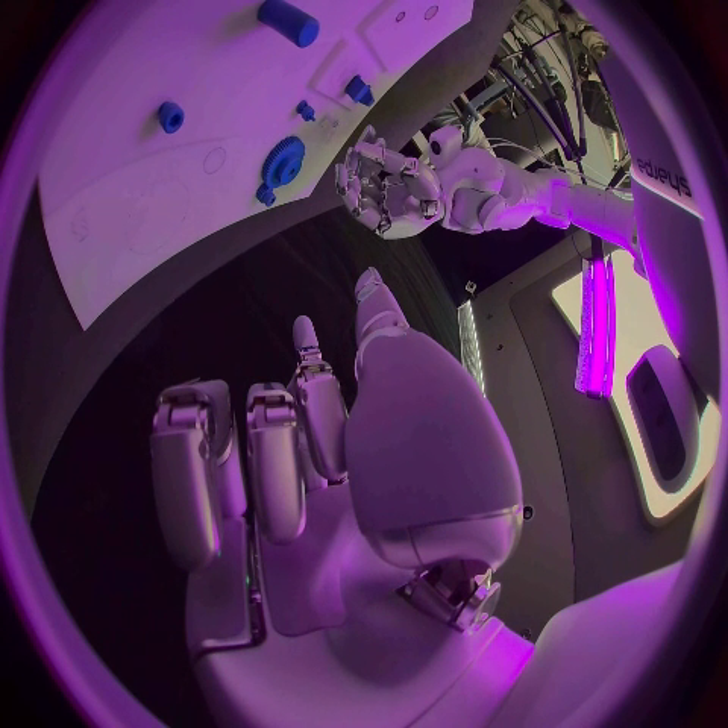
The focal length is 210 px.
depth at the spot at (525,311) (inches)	76
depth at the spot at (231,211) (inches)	8
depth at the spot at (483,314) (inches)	94
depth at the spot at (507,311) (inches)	84
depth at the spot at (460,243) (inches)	87
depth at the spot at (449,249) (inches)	90
